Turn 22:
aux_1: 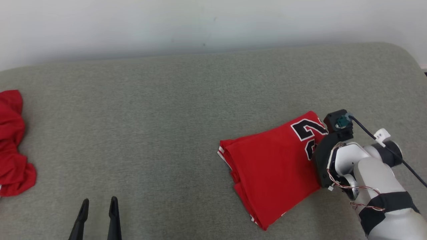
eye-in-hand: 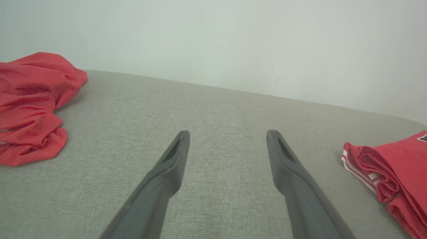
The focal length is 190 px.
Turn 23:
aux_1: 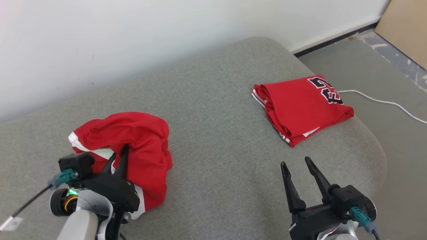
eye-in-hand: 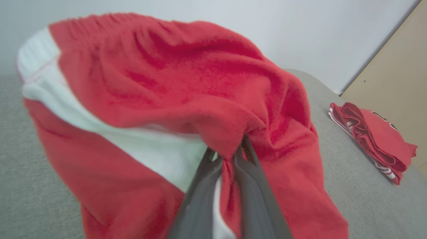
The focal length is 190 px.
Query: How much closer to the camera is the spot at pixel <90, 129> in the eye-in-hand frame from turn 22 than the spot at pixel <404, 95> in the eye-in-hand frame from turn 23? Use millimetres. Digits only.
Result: 593
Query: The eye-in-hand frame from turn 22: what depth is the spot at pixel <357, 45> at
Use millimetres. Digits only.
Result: 573
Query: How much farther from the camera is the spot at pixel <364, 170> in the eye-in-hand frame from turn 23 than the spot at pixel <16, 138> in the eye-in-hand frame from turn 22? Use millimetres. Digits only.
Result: 108
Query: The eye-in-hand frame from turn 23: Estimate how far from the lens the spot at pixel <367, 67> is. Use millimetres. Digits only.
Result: 995
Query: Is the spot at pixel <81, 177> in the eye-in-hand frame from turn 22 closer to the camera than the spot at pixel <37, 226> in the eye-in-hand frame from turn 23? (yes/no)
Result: no
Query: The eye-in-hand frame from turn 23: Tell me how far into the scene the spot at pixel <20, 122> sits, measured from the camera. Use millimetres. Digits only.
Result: 191
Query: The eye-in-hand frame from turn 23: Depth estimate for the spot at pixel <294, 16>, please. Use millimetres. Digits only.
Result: 597
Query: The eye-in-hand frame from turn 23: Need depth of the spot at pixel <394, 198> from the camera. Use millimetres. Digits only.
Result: 290
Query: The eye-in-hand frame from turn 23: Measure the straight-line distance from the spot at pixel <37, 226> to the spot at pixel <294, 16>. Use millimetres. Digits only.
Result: 724
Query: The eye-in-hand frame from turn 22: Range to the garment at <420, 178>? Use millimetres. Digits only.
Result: 212
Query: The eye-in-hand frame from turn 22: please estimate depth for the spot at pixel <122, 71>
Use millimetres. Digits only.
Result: 594
